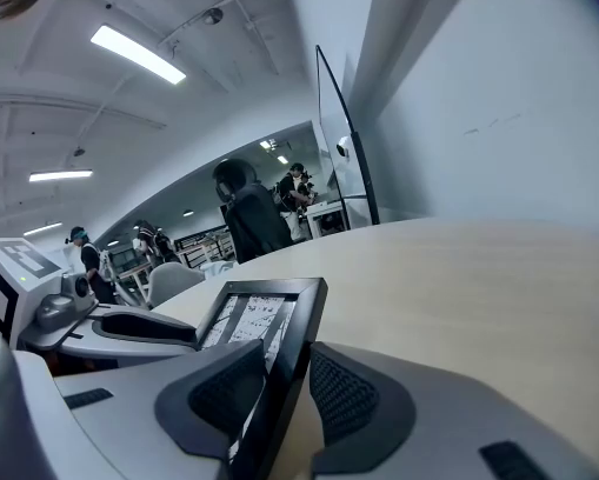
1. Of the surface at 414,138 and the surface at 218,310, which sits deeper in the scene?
Farther: the surface at 414,138
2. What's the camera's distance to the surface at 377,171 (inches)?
It's 59.5 inches away.
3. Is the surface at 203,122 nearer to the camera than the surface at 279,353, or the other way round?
The surface at 279,353, by the look of it.
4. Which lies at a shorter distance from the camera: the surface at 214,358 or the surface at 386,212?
That's the surface at 214,358.
